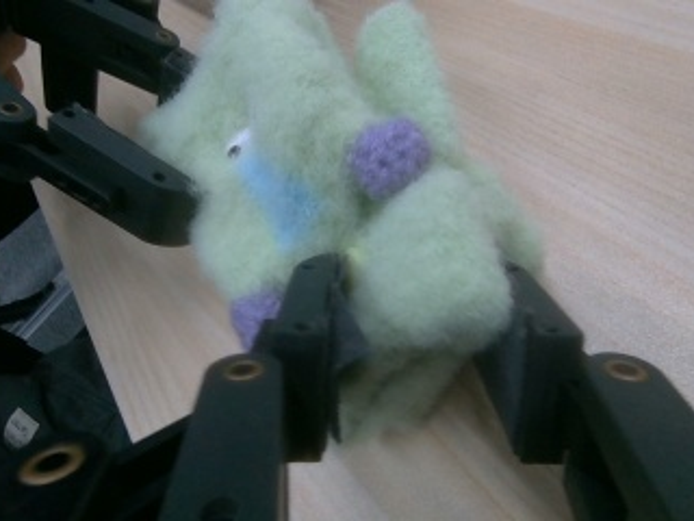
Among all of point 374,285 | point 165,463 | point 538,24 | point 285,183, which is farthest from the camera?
point 538,24

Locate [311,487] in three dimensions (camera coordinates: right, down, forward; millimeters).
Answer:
(-9, 56, 117)

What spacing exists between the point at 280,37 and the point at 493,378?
9.3 centimetres

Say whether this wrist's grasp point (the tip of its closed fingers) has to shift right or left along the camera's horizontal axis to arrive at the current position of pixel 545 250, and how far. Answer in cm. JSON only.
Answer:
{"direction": "right", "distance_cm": 3.7}

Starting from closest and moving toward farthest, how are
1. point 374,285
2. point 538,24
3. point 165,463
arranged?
1. point 165,463
2. point 374,285
3. point 538,24

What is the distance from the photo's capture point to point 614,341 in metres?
0.100

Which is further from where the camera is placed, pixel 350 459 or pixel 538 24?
pixel 538 24

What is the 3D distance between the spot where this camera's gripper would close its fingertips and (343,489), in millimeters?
50

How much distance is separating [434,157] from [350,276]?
2.8 cm

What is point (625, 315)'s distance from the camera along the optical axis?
3.99 inches

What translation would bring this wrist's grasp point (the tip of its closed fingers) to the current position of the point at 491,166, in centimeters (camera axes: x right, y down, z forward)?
(2.9, -3.4, 2.3)

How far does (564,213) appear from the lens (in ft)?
0.388

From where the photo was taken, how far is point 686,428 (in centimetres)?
5.4

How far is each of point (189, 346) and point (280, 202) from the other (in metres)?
0.072

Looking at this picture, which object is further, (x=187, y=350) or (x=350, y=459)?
(x=187, y=350)

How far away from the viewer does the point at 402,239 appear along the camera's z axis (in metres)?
0.082

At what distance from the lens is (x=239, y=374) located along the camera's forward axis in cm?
6.7

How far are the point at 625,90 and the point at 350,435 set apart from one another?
117 millimetres

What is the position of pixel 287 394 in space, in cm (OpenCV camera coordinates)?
(-0.9, 2.0, 7.0)

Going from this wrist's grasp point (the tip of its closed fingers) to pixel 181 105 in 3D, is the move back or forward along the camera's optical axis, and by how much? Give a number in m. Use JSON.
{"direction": "forward", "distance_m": 0.023}

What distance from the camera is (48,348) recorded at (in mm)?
1192

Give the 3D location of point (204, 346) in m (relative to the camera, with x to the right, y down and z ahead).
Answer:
(-0.046, 0.028, 0.154)

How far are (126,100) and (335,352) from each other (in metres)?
0.237

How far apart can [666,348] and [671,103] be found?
6.6cm

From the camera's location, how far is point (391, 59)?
0.098 meters

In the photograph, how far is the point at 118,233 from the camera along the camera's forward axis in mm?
205
